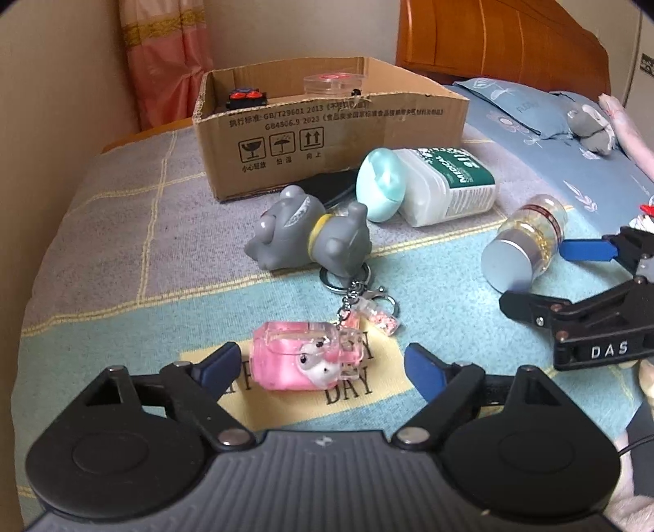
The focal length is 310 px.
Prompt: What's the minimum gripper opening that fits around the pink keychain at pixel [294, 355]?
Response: Something like 3.1 centimeters.

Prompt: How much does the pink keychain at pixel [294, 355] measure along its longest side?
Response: around 5.1 centimeters

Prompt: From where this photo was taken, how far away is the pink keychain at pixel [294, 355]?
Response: About 13.0 centimeters.

